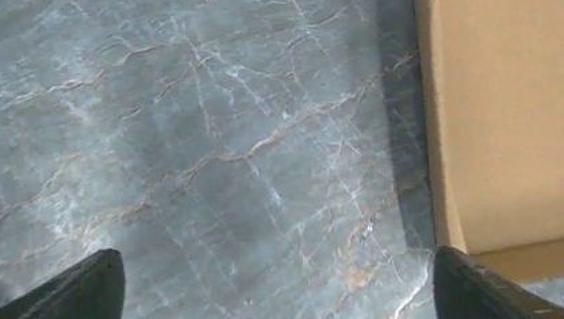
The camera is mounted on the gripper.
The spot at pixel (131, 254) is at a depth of 0.24 m.
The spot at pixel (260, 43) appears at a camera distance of 0.24 m.
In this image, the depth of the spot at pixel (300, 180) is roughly 0.25 m.
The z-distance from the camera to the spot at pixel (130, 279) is 0.24 m.
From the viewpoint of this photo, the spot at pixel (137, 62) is 0.24 m away.
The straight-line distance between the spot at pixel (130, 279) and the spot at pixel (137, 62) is 0.09 m.
